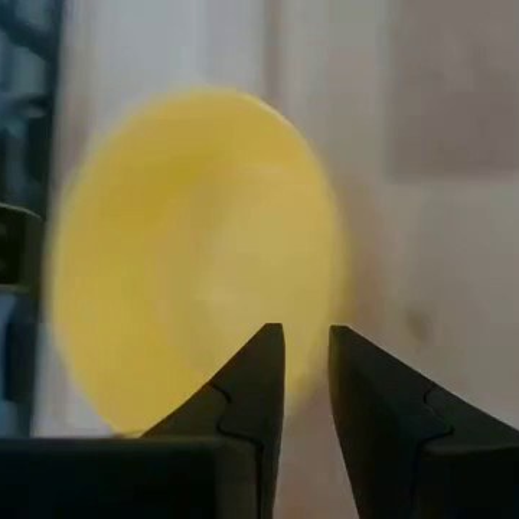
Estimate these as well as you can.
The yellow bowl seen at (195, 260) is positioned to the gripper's left.
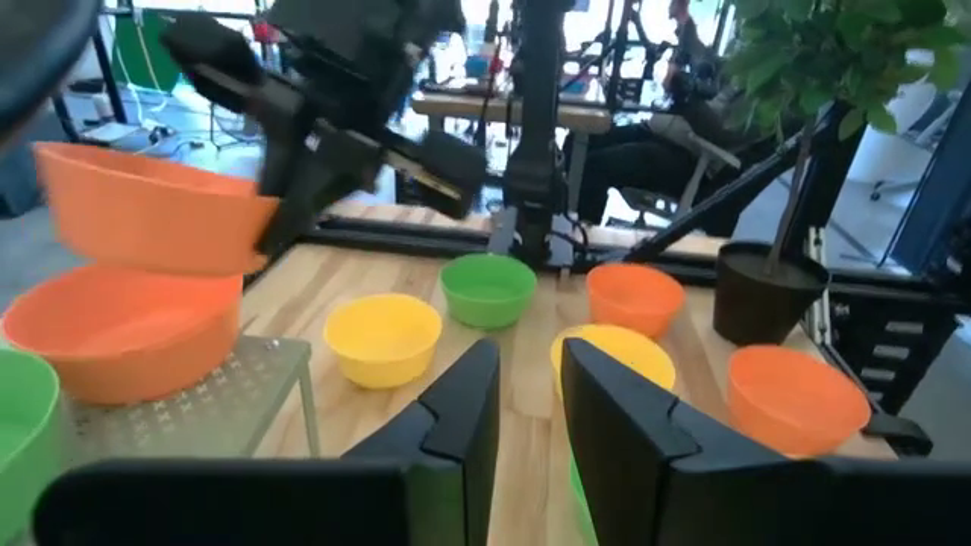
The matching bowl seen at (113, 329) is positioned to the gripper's left.
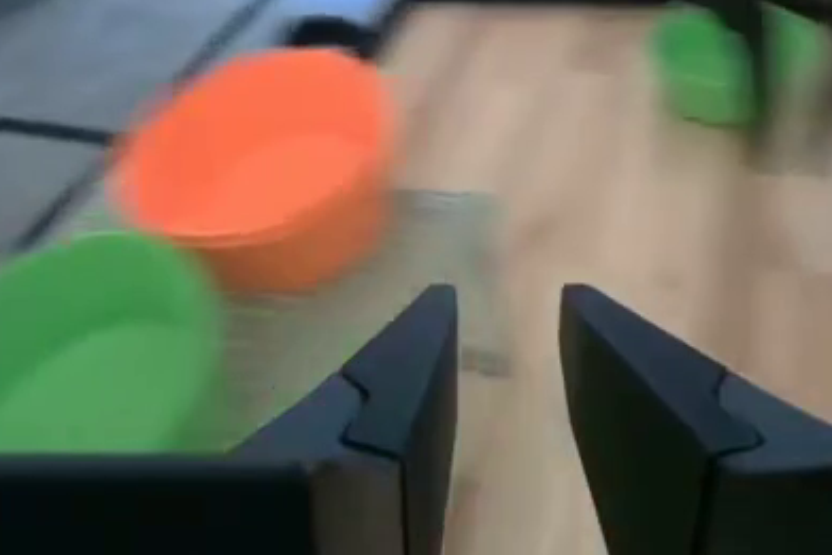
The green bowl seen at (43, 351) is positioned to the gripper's left.
